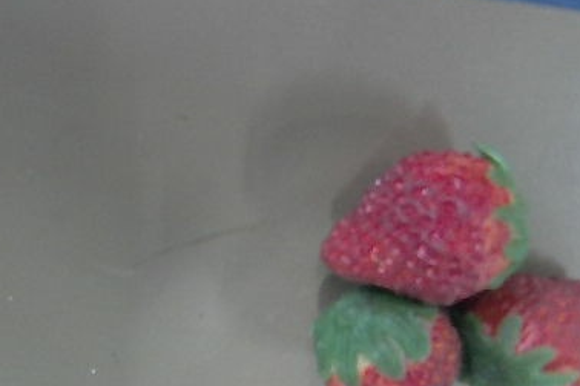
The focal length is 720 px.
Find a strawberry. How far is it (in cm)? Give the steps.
Position in the image: (436, 232)
Endpoints: (332, 268), (518, 195)
Size in the image = √((518 − 332)² + (268 − 195)²) = 200 px
Real size ≈ 3.9 cm
Distance = focal length × real size / size in the image = 720 × 3.9 / 200 = 14.0 cm
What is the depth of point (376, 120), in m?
0.15
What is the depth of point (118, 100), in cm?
14.1
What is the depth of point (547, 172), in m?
0.16
